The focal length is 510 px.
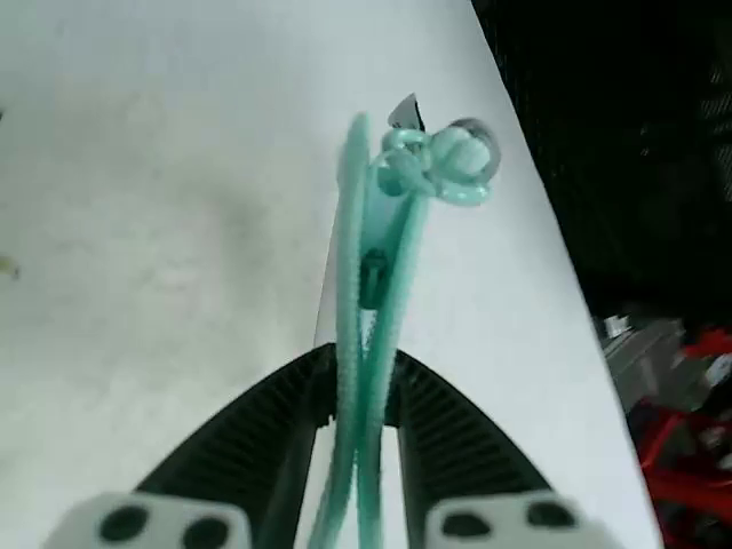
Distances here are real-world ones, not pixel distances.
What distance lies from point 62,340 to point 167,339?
0.055 meters

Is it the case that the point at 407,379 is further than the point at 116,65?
No

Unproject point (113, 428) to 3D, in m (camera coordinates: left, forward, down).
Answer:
(0.151, 0.298, 0.088)

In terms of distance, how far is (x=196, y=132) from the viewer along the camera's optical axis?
1.129ft

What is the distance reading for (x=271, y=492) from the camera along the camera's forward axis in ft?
0.280

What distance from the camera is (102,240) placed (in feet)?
0.996

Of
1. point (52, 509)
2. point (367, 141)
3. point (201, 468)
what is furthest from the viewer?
point (367, 141)

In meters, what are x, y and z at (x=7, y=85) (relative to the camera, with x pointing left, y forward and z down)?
(0.209, 0.291, -0.108)

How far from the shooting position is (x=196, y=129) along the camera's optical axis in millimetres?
344

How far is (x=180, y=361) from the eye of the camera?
12.56 inches

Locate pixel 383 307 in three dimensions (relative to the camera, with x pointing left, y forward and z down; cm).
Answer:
(-0.2, 12.7, 0.8)

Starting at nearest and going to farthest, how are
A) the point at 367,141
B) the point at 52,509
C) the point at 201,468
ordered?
the point at 201,468 → the point at 52,509 → the point at 367,141

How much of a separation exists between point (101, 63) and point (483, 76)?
323mm

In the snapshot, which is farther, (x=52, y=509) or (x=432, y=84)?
(x=432, y=84)

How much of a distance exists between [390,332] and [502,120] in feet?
1.378

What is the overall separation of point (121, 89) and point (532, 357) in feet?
1.301

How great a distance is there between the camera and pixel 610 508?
53.0 centimetres

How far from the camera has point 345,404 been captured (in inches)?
4.90

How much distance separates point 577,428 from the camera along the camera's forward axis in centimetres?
51.2

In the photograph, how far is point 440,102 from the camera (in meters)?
0.458

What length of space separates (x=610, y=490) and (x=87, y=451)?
19.09 inches

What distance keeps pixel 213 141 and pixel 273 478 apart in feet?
0.997

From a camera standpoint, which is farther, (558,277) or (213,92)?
(558,277)
